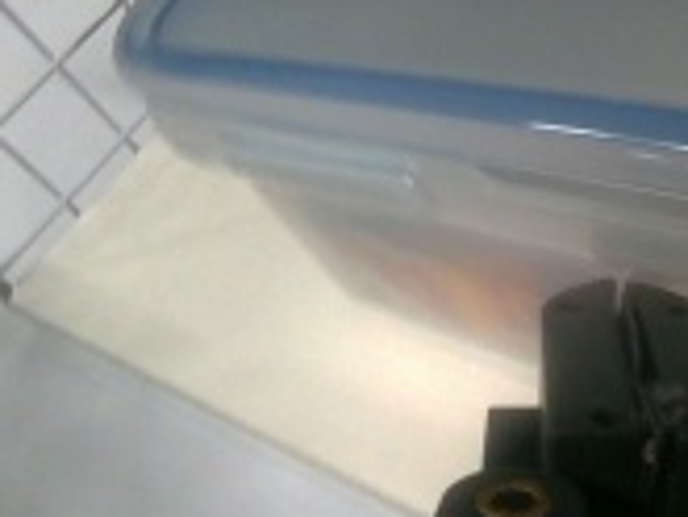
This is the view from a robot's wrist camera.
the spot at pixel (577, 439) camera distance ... 7.4 centimetres
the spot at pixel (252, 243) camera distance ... 22.9 centimetres
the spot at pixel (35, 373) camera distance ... 25.6 centimetres
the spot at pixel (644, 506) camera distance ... 7.4 centimetres
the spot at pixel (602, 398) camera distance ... 7.7 centimetres
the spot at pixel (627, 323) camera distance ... 8.9 centimetres
